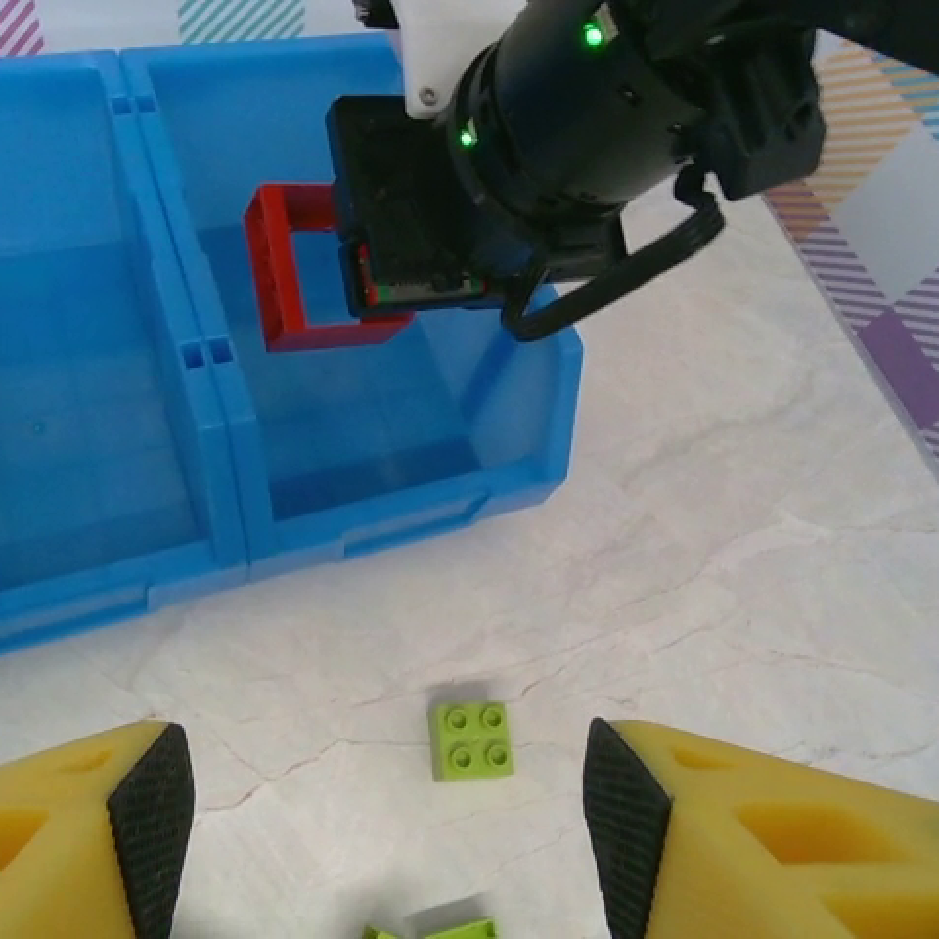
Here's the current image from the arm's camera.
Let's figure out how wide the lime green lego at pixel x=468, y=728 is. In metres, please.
It's about 0.034 m across.
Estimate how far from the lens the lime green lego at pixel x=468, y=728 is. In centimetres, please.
Maybe 33.8 cm.
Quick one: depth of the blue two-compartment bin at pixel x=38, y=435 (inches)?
The depth is 14.9 in.
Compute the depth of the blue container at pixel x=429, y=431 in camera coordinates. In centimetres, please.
The blue container at pixel x=429, y=431 sits about 41.8 cm away.
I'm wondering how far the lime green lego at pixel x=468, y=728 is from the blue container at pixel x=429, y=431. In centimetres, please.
Around 15.7 cm.
